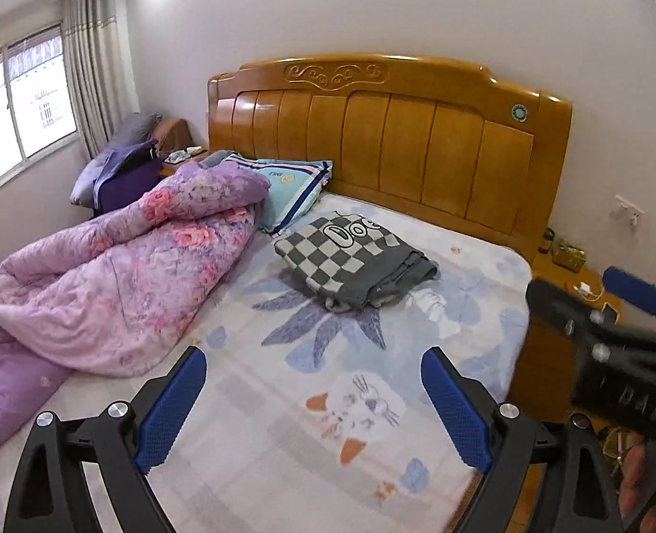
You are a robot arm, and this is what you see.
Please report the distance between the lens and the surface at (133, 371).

approx. 0.578 m

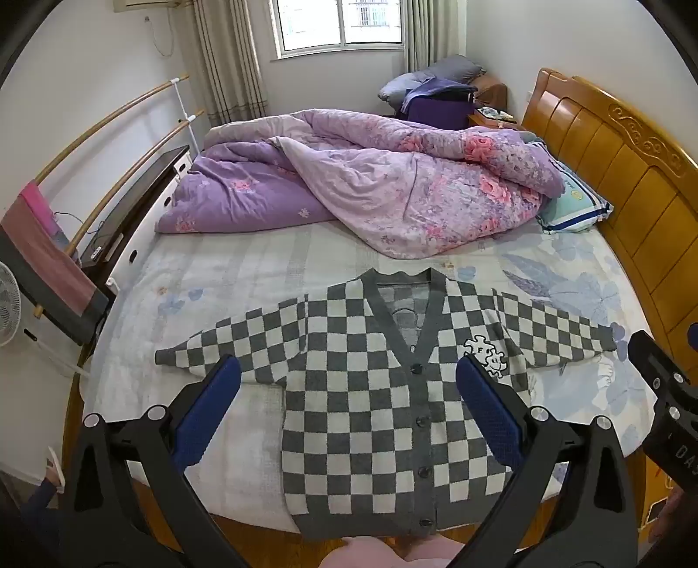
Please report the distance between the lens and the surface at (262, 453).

approx. 0.477 m

